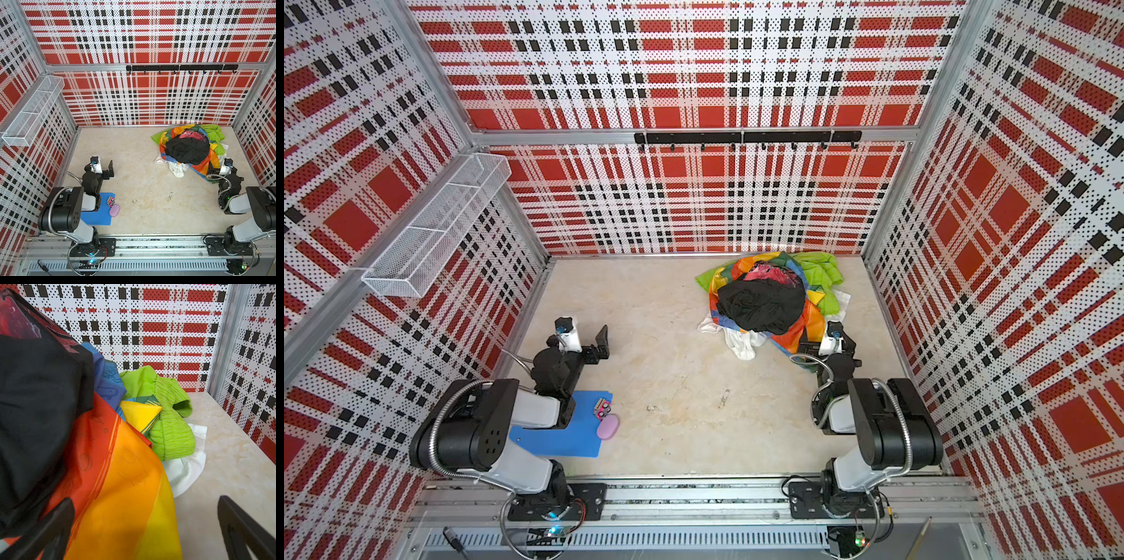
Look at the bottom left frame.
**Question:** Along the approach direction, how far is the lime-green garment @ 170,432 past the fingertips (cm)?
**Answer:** ~12.4 centimeters.

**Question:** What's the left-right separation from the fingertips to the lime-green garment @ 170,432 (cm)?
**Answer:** 3.5 centimeters right.

